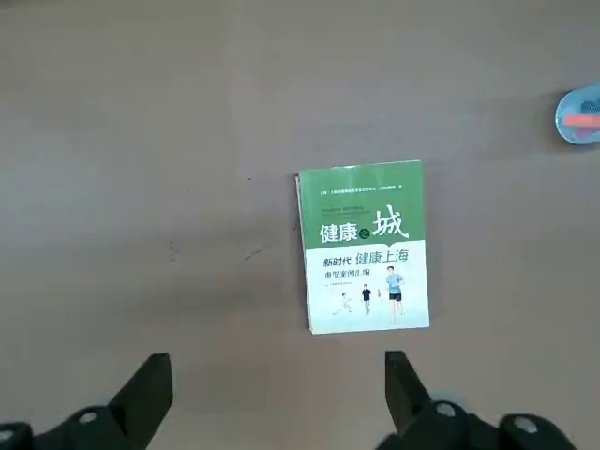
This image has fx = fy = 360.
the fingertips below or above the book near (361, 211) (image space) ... below
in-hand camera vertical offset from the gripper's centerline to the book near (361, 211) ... 0.034 m up
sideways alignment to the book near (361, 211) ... 0.092 m right
